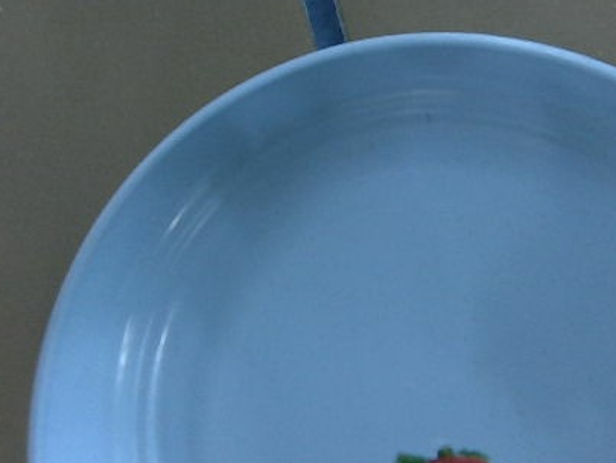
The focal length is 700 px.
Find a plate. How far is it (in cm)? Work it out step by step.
Pixel: (415, 241)
Edge pixels: (453, 34), (453, 443)
Size in the image = 443 - 34 = 409 px
Actual size: about 10.1 cm
Depth = focal length * actual size / size in the image = 700 * 10.1 / 409 = 17.3 cm
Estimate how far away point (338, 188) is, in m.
0.184
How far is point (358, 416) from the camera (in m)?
0.180
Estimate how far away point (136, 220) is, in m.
0.178
